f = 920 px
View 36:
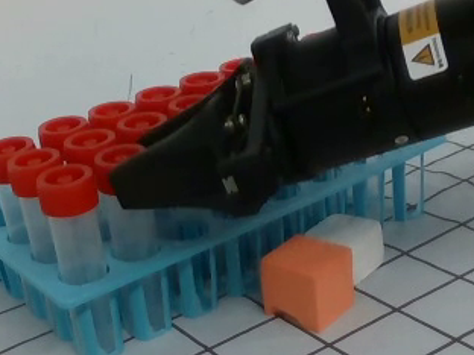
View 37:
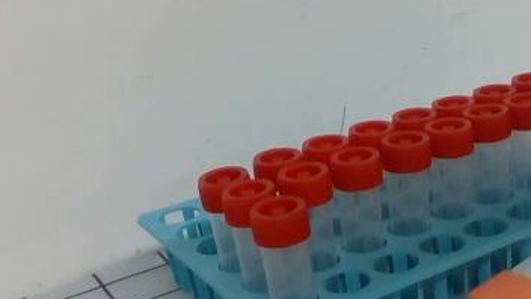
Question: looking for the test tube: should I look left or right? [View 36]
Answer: left

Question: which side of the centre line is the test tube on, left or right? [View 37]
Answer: right

